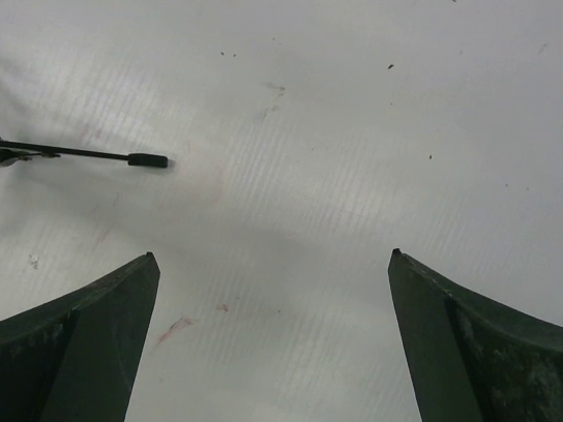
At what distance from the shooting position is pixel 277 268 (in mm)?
264

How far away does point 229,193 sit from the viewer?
0.263 metres

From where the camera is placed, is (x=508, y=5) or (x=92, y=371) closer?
(x=92, y=371)

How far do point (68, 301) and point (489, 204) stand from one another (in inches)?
10.03

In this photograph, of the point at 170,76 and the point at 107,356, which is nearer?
the point at 107,356

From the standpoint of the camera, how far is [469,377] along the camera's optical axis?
0.084 meters

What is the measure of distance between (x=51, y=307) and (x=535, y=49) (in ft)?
1.021

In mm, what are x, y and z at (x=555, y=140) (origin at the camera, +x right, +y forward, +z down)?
(185, 267, -48)

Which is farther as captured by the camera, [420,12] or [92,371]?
[420,12]

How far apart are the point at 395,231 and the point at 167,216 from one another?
0.149 meters

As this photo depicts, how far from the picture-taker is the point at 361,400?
267 millimetres

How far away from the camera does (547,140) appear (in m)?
0.267

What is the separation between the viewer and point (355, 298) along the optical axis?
0.872 ft

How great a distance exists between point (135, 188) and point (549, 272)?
280mm

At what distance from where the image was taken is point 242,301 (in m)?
0.264

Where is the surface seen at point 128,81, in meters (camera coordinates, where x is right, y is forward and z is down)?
(-0.098, 0.261, -0.083)

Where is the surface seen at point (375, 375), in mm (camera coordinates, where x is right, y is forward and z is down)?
(62, 267, 109)

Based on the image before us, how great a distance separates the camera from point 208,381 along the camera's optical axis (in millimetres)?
264

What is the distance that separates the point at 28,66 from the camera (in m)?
0.259

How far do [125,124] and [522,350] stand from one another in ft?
0.829

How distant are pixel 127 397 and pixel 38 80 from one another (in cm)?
22.4
